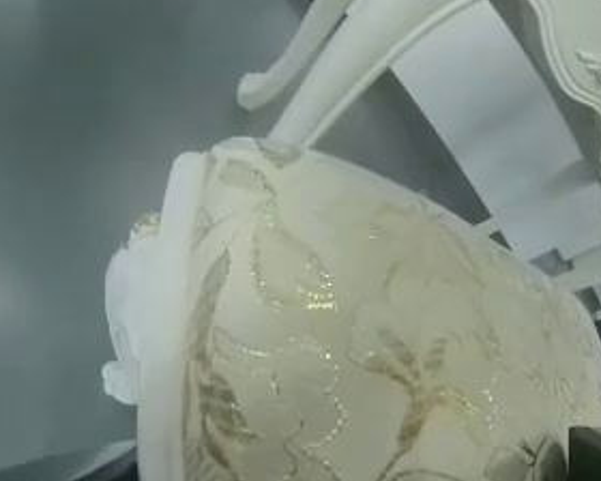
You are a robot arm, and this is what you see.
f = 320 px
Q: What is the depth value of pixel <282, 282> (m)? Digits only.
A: 0.090
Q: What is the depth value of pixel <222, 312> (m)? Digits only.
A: 0.084
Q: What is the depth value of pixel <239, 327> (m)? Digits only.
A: 0.082
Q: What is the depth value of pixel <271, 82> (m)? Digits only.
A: 0.716
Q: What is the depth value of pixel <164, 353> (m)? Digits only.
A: 0.078
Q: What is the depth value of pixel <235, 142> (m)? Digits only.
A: 0.115
